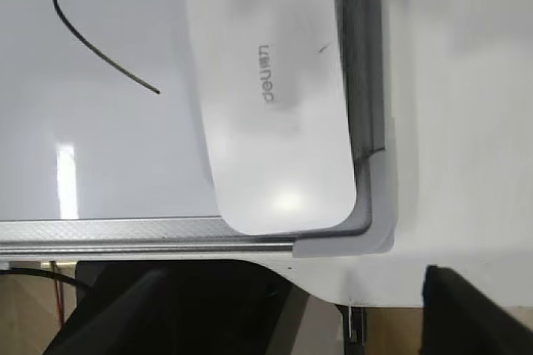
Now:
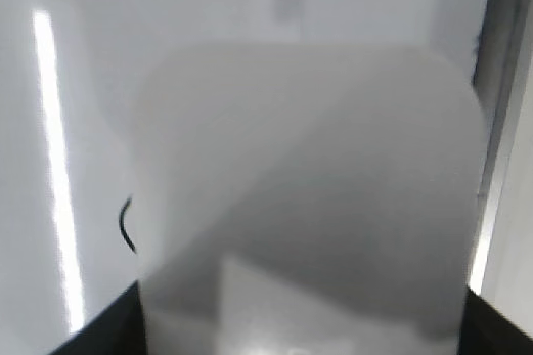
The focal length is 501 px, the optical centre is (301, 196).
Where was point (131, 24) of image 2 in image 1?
out of view
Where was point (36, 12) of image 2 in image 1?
out of view
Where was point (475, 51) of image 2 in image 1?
out of view
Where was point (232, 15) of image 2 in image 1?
out of view
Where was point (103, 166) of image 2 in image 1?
out of view
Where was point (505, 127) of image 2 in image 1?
out of view
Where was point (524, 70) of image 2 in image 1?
out of view
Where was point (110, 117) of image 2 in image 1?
out of view
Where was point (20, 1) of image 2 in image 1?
out of view
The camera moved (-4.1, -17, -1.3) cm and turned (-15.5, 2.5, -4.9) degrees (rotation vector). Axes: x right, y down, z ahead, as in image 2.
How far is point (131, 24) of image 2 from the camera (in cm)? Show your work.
In image 1: out of view, so can't triangulate
Estimated depth: about 18.2 cm
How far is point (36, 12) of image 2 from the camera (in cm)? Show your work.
In image 1: out of view, so can't triangulate
Estimated depth: about 18.4 cm
